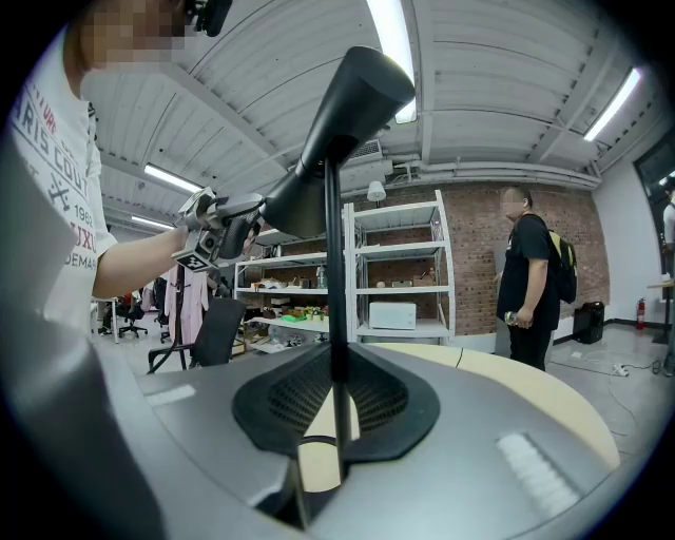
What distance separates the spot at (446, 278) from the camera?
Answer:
1.77 metres
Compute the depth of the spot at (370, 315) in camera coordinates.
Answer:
1.48 metres
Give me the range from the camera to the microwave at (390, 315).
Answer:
1.41 metres
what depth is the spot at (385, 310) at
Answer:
1.44 metres
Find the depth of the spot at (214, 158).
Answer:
1.64 metres
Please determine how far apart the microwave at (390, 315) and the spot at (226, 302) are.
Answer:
1.31 metres
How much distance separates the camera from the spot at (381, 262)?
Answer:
2.13 metres
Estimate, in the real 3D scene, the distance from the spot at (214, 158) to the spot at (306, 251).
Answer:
1.99 metres
